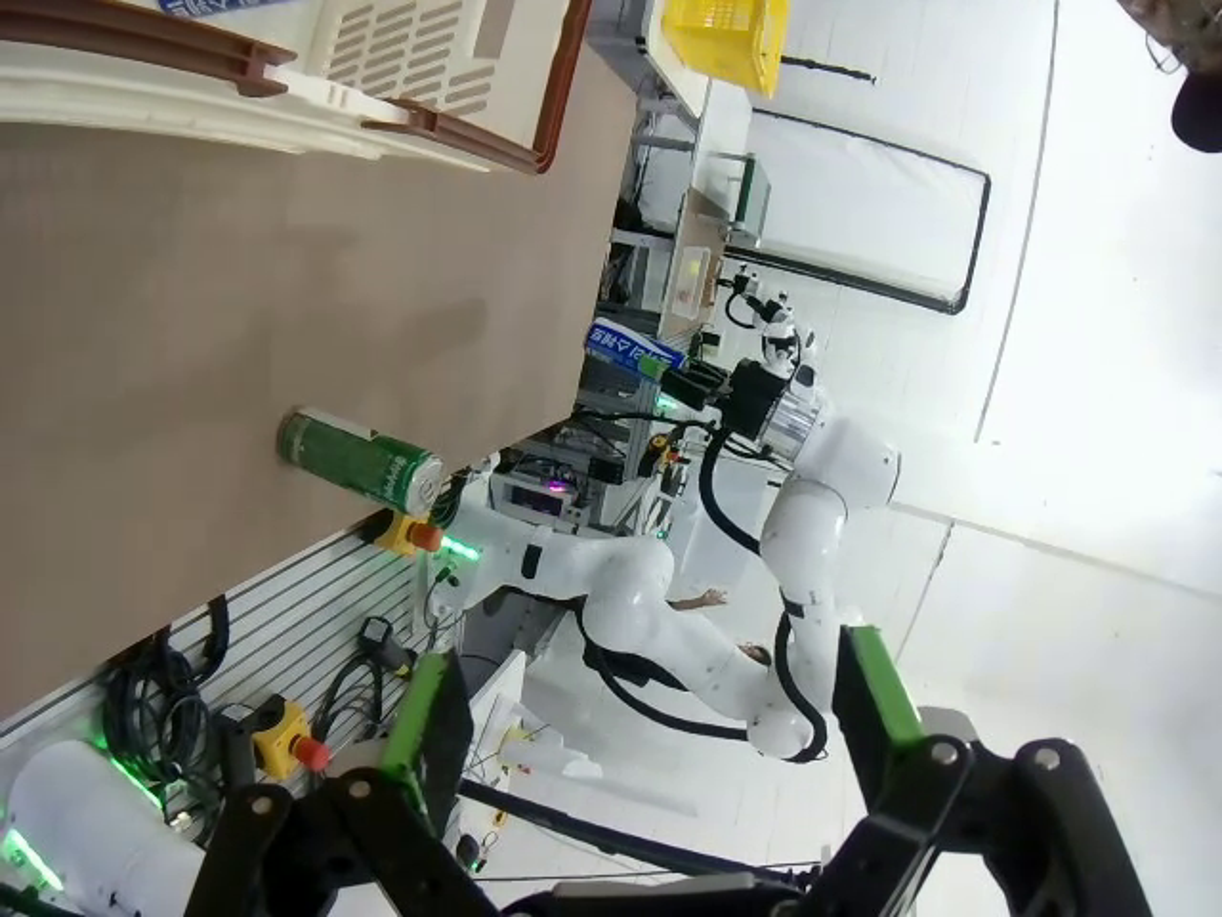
Out of the basket at (732, 39) and the can at (375, 467), the one further from the camera is the basket.
The true width of the can at (375, 467) is 5 cm.
